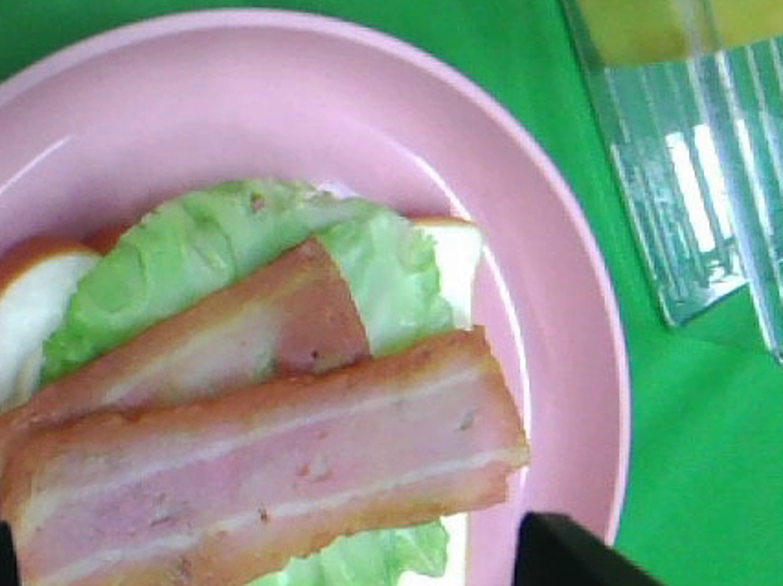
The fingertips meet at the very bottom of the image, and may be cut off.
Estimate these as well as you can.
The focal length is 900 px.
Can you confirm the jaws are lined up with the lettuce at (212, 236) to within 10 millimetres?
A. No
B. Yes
A
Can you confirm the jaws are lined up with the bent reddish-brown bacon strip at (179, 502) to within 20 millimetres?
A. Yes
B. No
B
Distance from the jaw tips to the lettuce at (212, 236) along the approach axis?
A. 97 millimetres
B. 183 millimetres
A
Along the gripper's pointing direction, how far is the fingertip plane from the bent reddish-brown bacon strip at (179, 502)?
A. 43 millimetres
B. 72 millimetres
B
